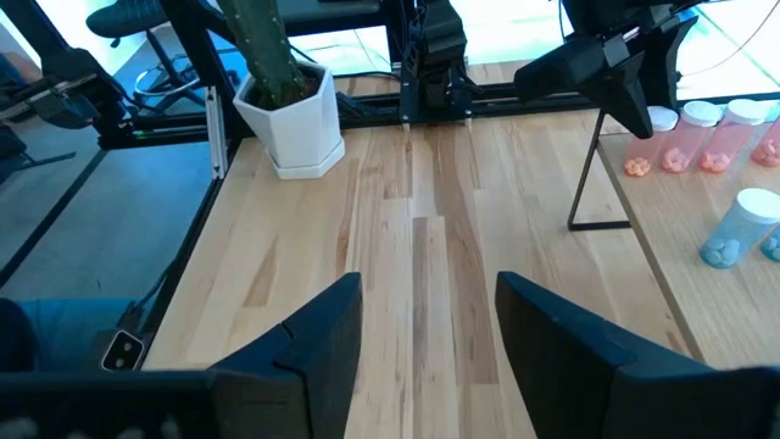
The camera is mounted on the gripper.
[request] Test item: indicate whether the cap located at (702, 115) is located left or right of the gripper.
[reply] right
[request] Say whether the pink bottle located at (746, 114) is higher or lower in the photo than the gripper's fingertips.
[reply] higher
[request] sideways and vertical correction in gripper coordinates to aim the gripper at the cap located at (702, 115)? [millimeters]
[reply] right: 235 / up: 23
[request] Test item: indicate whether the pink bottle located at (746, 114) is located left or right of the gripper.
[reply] right
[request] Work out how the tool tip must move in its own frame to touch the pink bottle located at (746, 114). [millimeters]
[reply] right: 268 / up: 25 / forward: 228
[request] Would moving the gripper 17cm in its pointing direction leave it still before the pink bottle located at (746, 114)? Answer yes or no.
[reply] yes
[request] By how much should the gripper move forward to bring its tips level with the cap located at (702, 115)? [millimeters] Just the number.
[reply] 232
